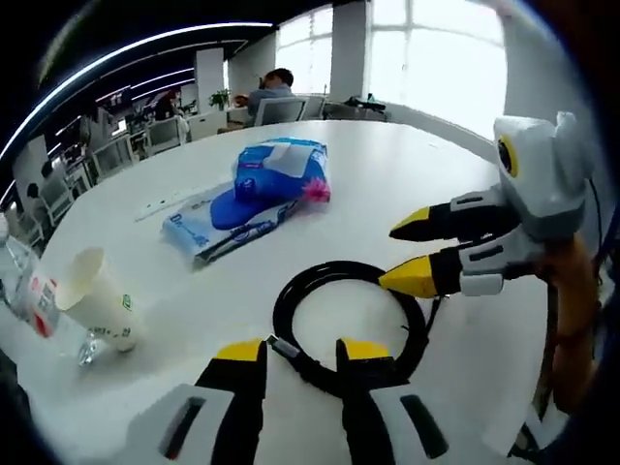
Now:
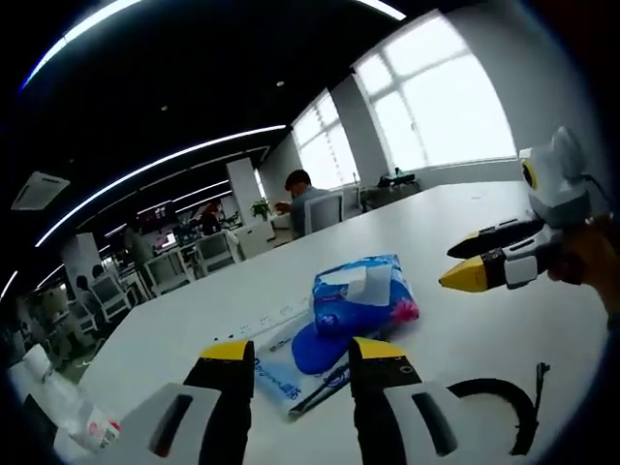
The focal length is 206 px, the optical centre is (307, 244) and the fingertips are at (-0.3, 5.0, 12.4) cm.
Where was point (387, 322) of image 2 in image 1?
[298, 196]
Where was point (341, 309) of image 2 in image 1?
[260, 176]
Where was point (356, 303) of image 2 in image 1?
[272, 170]
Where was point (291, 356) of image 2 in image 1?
[208, 214]
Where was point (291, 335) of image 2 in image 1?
[212, 197]
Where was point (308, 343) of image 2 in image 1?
[226, 203]
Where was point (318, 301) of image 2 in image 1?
[241, 166]
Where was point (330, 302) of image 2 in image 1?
[252, 169]
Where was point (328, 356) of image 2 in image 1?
[240, 215]
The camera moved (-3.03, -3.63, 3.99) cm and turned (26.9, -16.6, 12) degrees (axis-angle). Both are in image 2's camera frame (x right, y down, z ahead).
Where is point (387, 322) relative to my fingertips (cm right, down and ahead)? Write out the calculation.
In image 1: (298, 196)
Lens distortion: too large to triangulate
Depth by eye ~ 23.0 cm
Right of the camera ~ 10.0 cm
Down from the camera ~ 9.7 cm
Offset = (right, down, depth) - fingertips = (10.0, 9.7, 23.0) - (-0.3, 5.0, 12.4) = (10.3, 4.7, 10.6) cm
Would the fingertips close on that exact spot? no
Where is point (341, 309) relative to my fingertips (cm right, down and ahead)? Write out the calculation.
In image 1: (260, 176)
Lens distortion: too large to triangulate
Depth by eye ~ 24.3 cm
Right of the camera ~ 4.2 cm
Down from the camera ~ 8.0 cm
Offset = (right, down, depth) - fingertips = (4.2, 8.0, 24.3) - (-0.3, 5.0, 12.4) = (4.5, 3.0, 11.9) cm
Would the fingertips close on that exact spot? no
